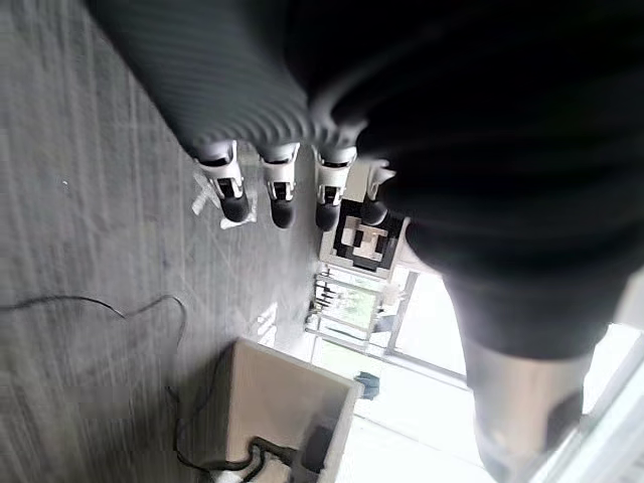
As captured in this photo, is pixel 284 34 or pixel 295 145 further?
pixel 295 145

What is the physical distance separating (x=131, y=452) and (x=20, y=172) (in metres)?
0.955

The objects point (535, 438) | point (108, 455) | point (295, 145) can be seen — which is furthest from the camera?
point (108, 455)

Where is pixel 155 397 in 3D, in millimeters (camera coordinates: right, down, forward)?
(-612, 488, 1111)

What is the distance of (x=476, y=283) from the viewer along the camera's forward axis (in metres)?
0.069

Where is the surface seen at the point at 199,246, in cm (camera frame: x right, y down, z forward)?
(-45.7, -4.8, 111.0)

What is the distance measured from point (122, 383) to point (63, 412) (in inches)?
6.49

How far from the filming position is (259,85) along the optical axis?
0.078m

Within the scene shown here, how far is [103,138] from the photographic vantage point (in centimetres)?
70.0

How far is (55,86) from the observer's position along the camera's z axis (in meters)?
0.590

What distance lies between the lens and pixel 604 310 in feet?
0.215

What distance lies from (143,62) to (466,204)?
81mm

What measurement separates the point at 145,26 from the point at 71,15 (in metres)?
0.792

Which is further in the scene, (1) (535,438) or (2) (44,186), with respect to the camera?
(2) (44,186)

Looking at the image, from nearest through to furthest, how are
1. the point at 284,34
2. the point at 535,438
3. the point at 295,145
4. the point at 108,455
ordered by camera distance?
1. the point at 284,34
2. the point at 535,438
3. the point at 295,145
4. the point at 108,455

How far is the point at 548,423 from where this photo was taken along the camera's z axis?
8.4 cm

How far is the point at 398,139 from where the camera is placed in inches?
2.57

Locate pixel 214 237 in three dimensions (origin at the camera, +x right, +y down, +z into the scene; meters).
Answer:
(-0.428, -0.081, 1.178)

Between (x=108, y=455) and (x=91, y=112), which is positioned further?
(x=108, y=455)

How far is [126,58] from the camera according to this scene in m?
0.078

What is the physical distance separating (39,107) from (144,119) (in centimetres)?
22.8

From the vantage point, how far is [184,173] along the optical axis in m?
0.953

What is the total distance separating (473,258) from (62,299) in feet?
3.014
